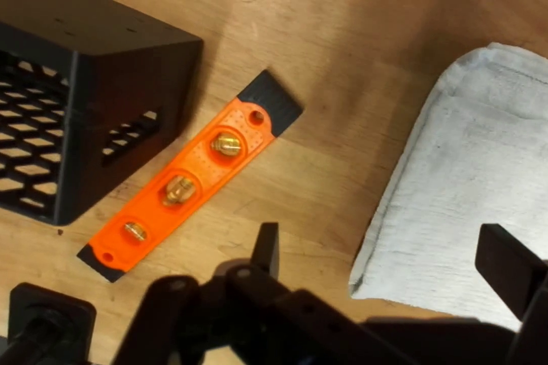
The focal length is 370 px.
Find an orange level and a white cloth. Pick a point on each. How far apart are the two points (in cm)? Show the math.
Orange level: at (254, 118), depth ~ 26.7 cm
White cloth: at (516, 161), depth ~ 27.2 cm
Offset in the image plane ~ 19.3 cm
Depth offset = 27.2 - 26.7 = 0.5 cm
Distance = sqrt(offset in the image plane**2 + depth offset**2) = sqrt(19.3**2 + 0.5**2) = 19.3 cm
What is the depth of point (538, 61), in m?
0.245
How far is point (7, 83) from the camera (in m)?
0.259
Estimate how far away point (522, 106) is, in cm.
25.5
